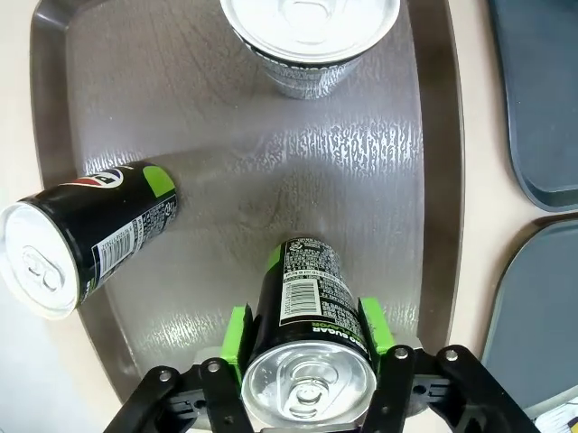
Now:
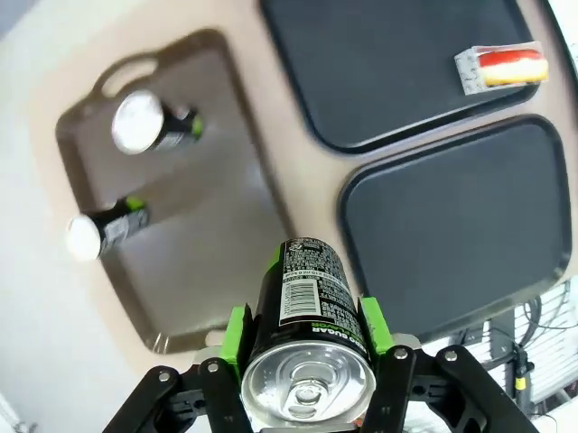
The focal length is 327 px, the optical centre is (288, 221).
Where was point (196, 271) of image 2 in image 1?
hidden
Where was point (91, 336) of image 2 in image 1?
[33, 356]
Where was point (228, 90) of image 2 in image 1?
[406, 30]
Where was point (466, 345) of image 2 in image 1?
hidden
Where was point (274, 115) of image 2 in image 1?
[465, 103]
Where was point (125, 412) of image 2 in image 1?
on the gripper
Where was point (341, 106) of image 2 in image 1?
[546, 130]
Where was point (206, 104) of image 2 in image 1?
hidden
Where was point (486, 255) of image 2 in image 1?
out of view
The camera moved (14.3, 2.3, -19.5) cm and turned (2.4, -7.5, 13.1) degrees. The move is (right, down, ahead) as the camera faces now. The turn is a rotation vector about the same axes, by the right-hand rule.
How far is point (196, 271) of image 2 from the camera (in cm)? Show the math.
Same point in image 1: hidden, so can't triangulate
Depth by eye ≈ 43.5 cm
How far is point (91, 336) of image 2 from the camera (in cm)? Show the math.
Same point in image 1: (33, 356)
Lens distortion: too large to triangulate
Depth by eye ≈ 50.8 cm
